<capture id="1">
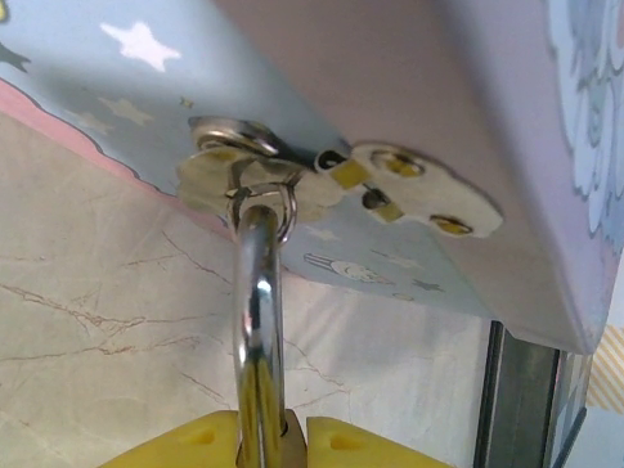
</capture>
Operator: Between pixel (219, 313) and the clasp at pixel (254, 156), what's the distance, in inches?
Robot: 2.8 inches.
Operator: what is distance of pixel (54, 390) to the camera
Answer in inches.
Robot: 3.4 inches.
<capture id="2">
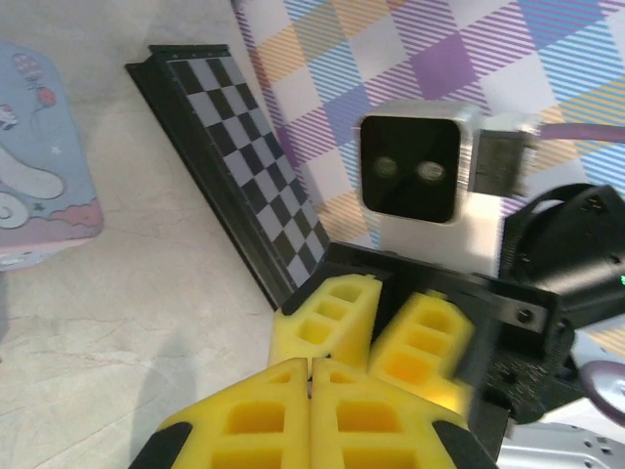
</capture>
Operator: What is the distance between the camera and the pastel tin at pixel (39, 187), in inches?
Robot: 8.7 inches.
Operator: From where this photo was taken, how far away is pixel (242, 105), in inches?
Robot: 21.2 inches.
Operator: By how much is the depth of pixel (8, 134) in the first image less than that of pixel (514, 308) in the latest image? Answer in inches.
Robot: 2.8 inches.
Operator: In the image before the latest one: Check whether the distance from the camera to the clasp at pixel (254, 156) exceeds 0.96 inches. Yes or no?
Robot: Yes.
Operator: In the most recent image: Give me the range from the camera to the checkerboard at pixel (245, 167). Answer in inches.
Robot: 19.4 inches.
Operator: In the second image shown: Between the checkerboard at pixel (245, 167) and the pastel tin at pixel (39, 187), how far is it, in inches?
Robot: 11.3 inches.
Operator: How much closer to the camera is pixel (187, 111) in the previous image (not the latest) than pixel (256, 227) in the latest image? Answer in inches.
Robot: 16.2 inches.
